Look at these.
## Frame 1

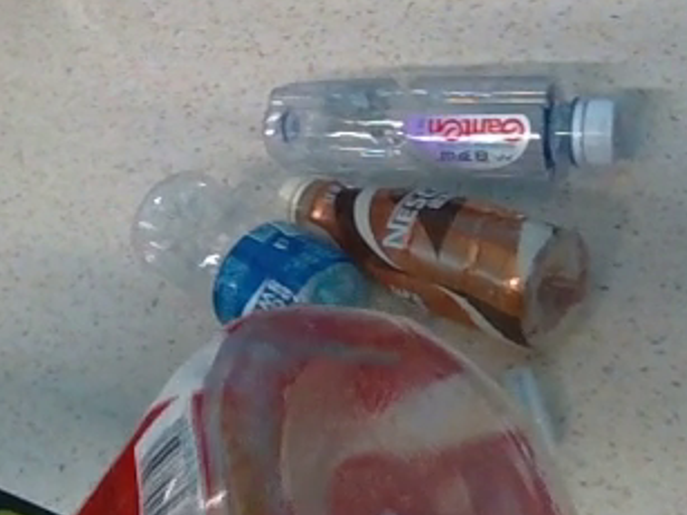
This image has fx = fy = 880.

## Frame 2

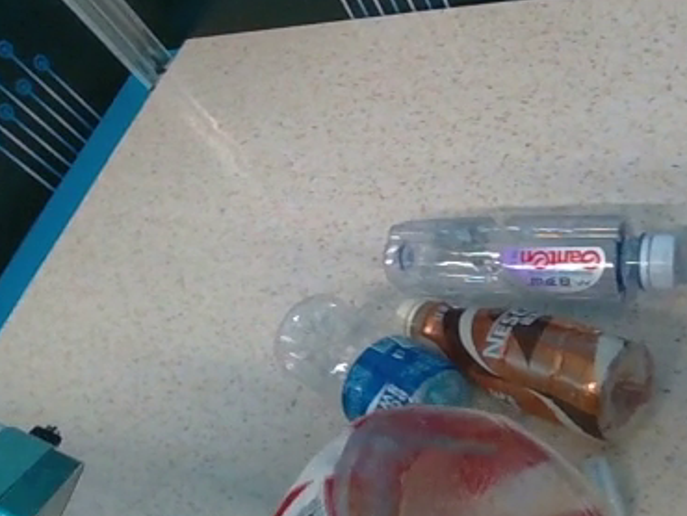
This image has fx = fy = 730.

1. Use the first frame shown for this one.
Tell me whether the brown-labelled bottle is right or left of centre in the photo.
right
